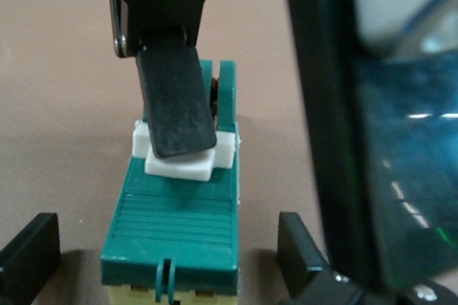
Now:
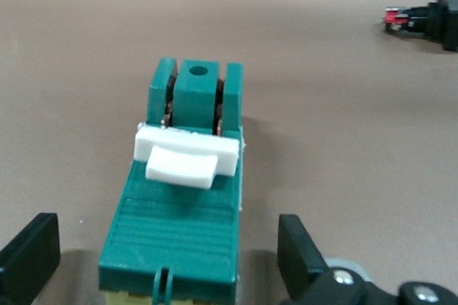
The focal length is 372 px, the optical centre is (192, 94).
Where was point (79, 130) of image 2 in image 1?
[75, 133]
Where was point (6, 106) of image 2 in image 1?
[1, 112]
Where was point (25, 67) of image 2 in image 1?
[18, 73]
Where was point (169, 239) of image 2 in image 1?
[170, 231]
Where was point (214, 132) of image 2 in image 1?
[210, 127]
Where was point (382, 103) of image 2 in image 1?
hidden
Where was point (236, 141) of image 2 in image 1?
[232, 135]
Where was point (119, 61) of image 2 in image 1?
[112, 65]
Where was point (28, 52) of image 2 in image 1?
[21, 59]
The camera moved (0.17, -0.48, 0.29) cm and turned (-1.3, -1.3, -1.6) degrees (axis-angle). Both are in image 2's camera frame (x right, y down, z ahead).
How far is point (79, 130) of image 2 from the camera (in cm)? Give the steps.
Same point in image 1: (75, 133)
Lens distortion: small
With the camera's turn undone = (75, 133) rotated by (1.3, 1.3, 1.6) degrees = (84, 121)
Parallax in y = 121 - 130 = -9 px, too small to triangulate
Depth by eye ≈ 21.0 cm
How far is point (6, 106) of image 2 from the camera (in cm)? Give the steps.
Same point in image 1: (1, 112)
Lens distortion: small
With the camera's turn undone = (1, 112) rotated by (1.3, 1.3, 1.6) degrees = (11, 98)
Parallax in y = 98 - 106 = -8 px, too small to triangulate
Depth by eye ≈ 22.9 cm
